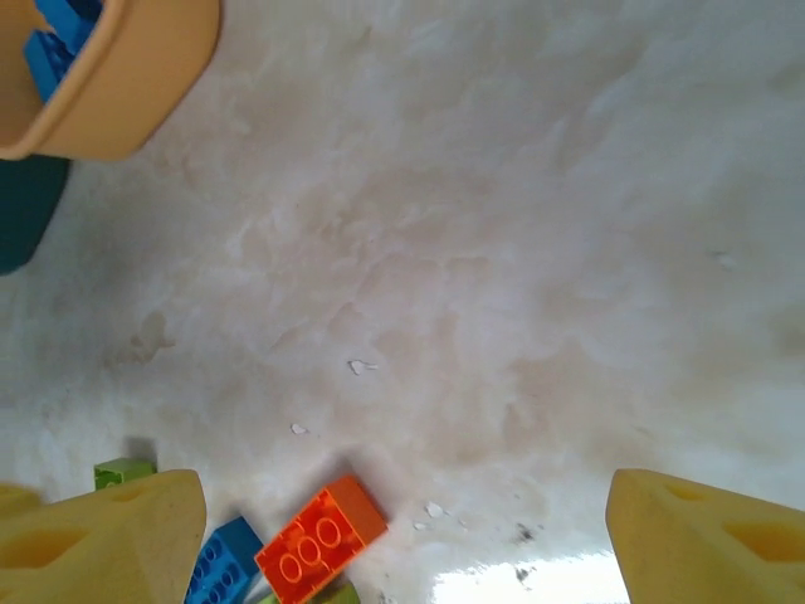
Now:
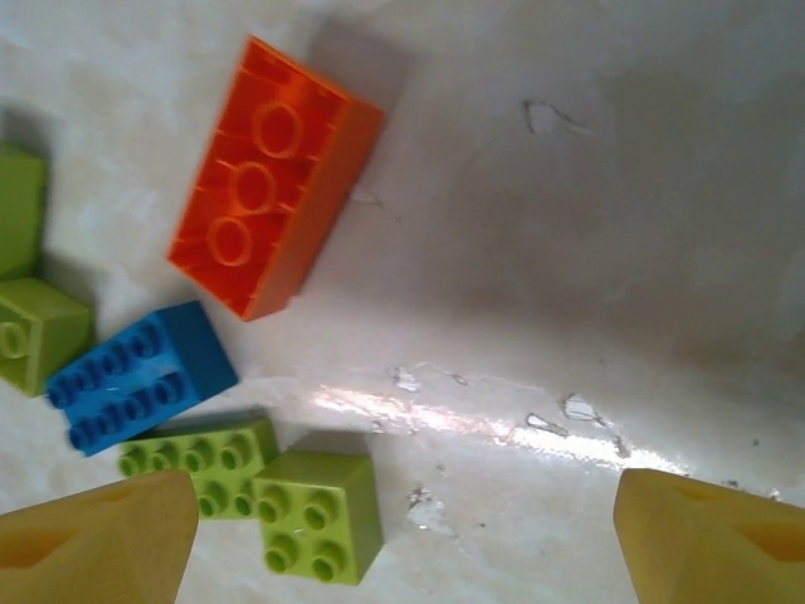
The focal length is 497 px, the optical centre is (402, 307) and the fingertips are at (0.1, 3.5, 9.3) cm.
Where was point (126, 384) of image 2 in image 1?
[209, 582]
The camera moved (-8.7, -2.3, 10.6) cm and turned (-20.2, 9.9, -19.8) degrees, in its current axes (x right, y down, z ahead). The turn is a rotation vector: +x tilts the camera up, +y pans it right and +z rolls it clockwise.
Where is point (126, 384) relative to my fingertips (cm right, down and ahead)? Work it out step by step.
Same point in image 1: (209, 582)
Lens distortion: small
Without the rotation = (209, 582) rotated by (20.2, -9.9, 19.8) degrees = (74, 309)
Parallax in y = 309 − 384 = -75 px
Pixels from centre = 309 − 307 = 2 px
Depth = (focal length × move down − pixels from centre × move ahead) ÷ parallax = (497 × (-2.3) − 2 × 10.6) ÷ (-75) = (-1143.1 − 21.2) ÷ (-75) = -1164.3 ÷ (-75) = 15.5 cm
Right of the camera = (x − centre x) × depth ÷ focal length = (126 − 402) × 15.5 ÷ 497 = -8.6 cm
Down from the camera = (y − centre y) × depth ÷ focal length = (384 − 307) × 15.5 ÷ 497 = 2.4 cm
Offset = (right, down, depth) − fingertips = (-8.6, 2.4, 15.5) − (0.1, 3.5, 9.3) = (-8.7, -1.1, 6.2) cm
Would closing now pinch that exact spot? no
